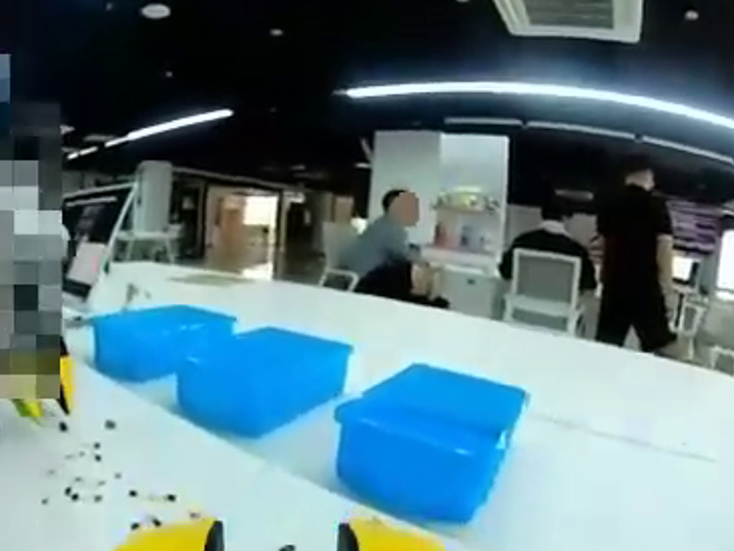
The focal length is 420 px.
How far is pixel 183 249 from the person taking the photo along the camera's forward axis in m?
4.407

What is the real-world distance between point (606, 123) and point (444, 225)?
2446 mm

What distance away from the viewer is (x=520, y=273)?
8.013ft

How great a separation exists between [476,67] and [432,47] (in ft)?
1.583

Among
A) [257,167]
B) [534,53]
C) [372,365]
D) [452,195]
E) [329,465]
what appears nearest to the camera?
[329,465]

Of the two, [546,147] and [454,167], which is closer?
[454,167]

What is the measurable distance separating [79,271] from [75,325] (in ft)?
0.399

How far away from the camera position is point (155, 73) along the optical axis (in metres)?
3.524

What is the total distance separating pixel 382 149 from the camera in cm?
510.4

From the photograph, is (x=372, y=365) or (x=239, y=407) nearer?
(x=239, y=407)

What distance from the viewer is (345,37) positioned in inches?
120.41

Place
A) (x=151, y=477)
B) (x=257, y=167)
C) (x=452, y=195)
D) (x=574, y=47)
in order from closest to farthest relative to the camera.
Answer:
(x=151, y=477) < (x=574, y=47) < (x=452, y=195) < (x=257, y=167)

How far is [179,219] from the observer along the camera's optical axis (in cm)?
439.5

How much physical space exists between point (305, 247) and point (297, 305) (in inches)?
146.57

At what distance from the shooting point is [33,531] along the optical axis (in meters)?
0.150

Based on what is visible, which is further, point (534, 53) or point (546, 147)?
point (546, 147)

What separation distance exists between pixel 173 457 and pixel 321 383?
0.174 m

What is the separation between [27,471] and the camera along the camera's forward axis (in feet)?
0.661

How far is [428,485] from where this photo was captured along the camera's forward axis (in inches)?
9.92

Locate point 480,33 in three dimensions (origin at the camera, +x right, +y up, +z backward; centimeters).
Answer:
(92.5, 180.8, -272.0)

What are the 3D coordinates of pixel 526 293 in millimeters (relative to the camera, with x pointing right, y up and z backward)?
(970, -87, -2436)

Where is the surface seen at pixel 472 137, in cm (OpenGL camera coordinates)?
(112.8, 143.2, -414.8)

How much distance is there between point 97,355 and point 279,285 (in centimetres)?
83.8
